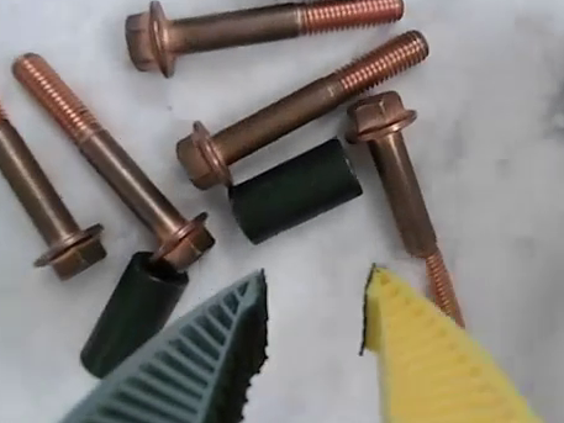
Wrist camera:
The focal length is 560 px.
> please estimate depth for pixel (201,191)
18.0 cm
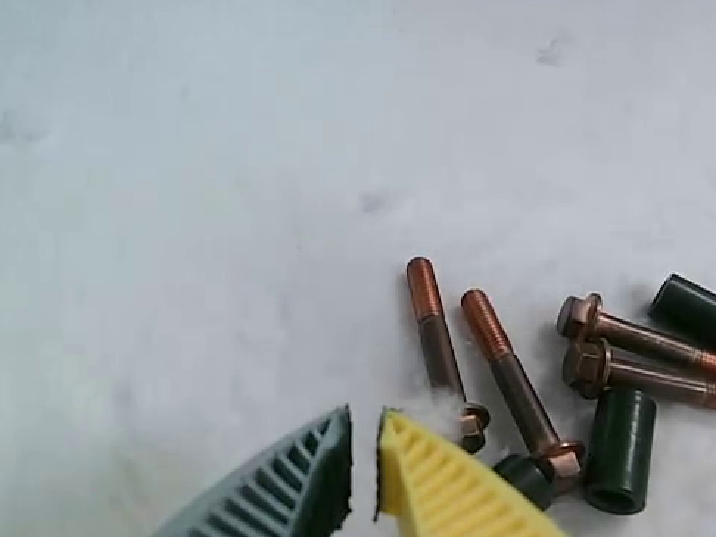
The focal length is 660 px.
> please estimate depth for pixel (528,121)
33.8 cm
